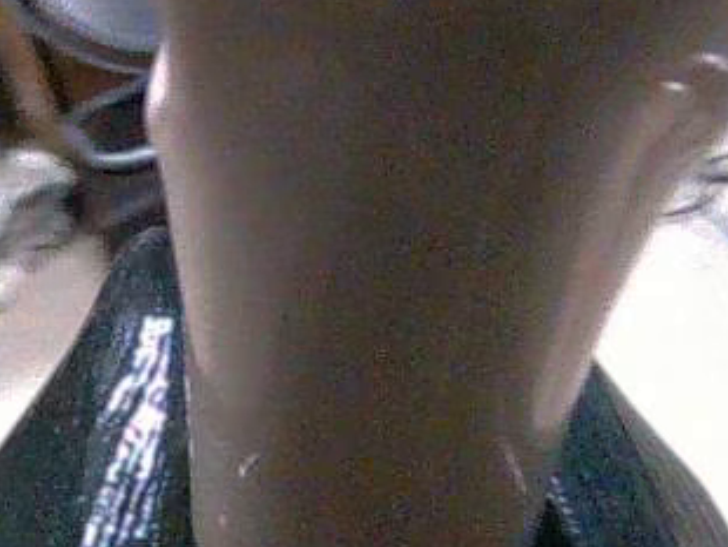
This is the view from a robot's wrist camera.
- camera-to-pixel [433, 5] distance (centimetres): 5.3
- depth of pixel [353, 12] (centimetres): 5.3
- pixel [477, 268] range from camera (centimetres): 5.9
- measured depth of pixel [398, 26] (centimetres): 5.3
- pixel [531, 83] camera distance (centimetres): 5.5
- direct distance pixel [433, 5]–pixel [398, 26] (centimetres): 0.2
